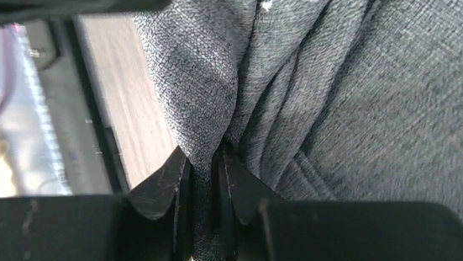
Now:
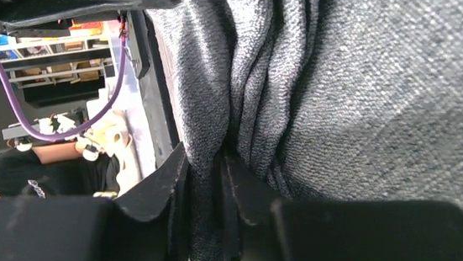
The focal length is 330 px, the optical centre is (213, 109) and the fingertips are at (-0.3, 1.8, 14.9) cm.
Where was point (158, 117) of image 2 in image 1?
[72, 116]
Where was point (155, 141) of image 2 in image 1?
[64, 145]
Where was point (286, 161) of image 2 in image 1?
[315, 145]
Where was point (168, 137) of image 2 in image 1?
[92, 139]
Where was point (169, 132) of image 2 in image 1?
[95, 133]
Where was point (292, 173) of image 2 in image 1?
[326, 155]
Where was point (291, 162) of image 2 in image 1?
[324, 145]
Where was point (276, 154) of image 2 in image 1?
[306, 140]
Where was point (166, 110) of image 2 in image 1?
[91, 108]
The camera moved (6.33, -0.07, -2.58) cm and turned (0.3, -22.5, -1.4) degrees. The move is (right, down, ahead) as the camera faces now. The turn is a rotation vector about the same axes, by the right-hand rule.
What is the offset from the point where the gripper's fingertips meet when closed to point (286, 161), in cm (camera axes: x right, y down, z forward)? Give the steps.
Same point in image 1: (315, 145)
Lens distortion: small
Corrected for the turn = (315, 145) rotated by (-0.3, 22.5, 1.4) degrees = (486, 161)
Shift in x = 486 − 286 = 200 px
Pixels from centre = 486 − 213 = 273 px
Depth = (focal length × move right − pixels from centre × move ahead) / shift = (330 × 6.33 − 273 × (-2.58)) / 200 = (2088.9 − (-704.34)) / 200 = 2793.24 / 200 = 14.0 cm
Right of the camera = (x − centre x) × depth / focal length = (286 − 213) × 14.0 / 330 = 3.1 cm
Down from the camera = (y − centre y) × depth / focal length = (161 − 109) × 14.0 / 330 = 2.2 cm
From the fingertips = (right, down, depth) − fingertips = (3.1, 2.2, 14.0) − (-0.3, 1.8, 14.9) = (3.4, 0.4, -0.9) cm
Between the fingers? maybe
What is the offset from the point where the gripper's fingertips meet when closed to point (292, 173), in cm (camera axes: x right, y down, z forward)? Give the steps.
Same point in image 1: (326, 155)
Lens distortion: small
Corrected for the turn = (326, 155) rotated by (-0.3, 22.5, 1.4) degrees = (502, 174)
Shift in x = 502 − 292 = 210 px
Pixels from centre = 502 − 213 = 289 px
Depth = (focal length × move right − pixels from centre × move ahead) / shift = (330 × 6.33 − 289 × (-2.58)) / 210 = (2088.9 − (-745.62)) / 210 = 2834.52 / 210 = 13.5 cm
Right of the camera = (x − centre x) × depth / focal length = (292 − 213) × 13.5 / 330 = 3.2 cm
Down from the camera = (y − centre y) × depth / focal length = (173 − 109) × 13.5 / 330 = 2.6 cm
From the fingertips = (right, down, depth) − fingertips = (3.2, 2.6, 13.5) − (-0.3, 1.8, 14.9) = (3.5, 0.8, -1.4) cm
Between the fingers? maybe
